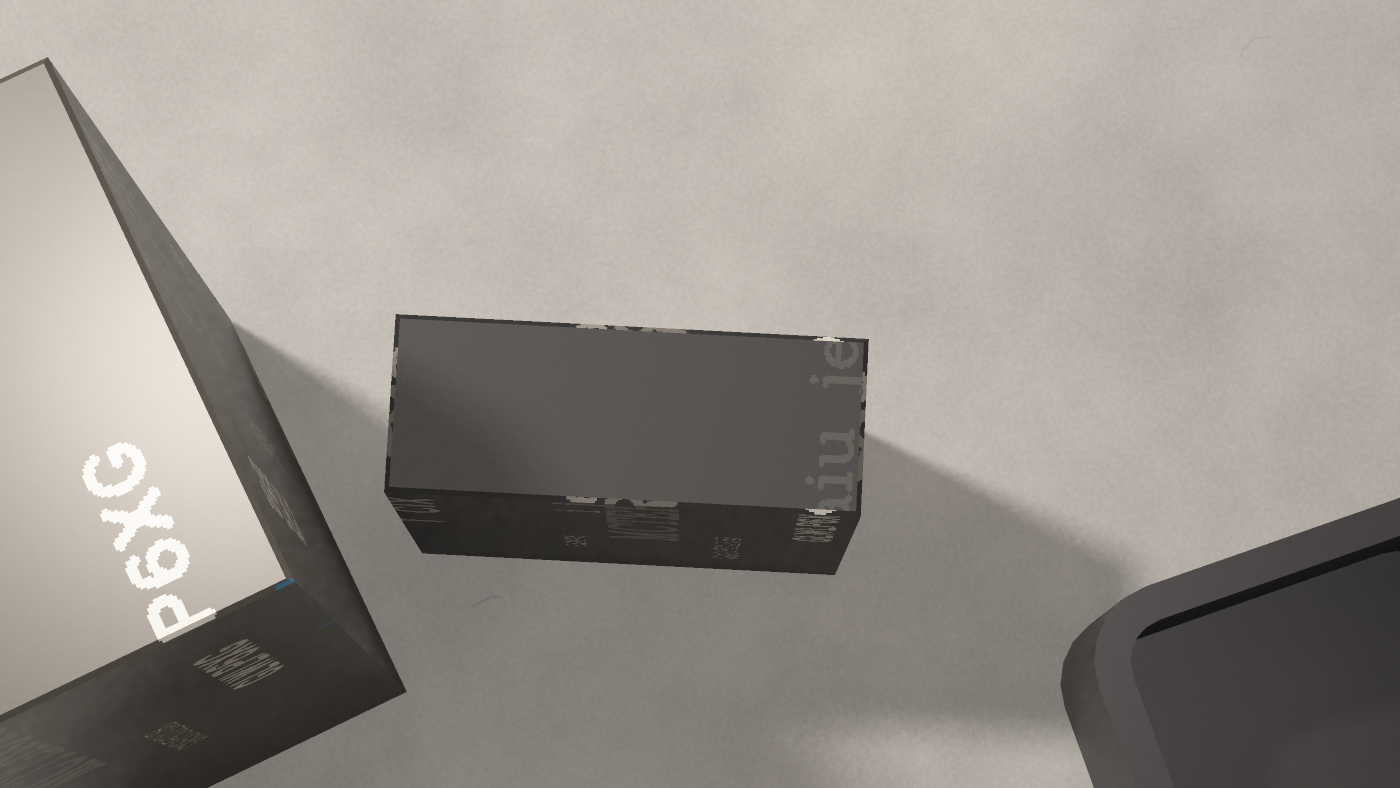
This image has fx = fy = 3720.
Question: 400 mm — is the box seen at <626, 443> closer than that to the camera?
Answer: No.

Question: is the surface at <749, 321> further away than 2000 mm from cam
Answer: No.

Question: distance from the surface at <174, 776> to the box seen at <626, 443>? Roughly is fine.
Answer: Approx. 103 mm.

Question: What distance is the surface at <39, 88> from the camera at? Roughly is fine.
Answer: Approx. 478 mm.

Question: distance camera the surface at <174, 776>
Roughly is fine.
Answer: Approx. 624 mm.

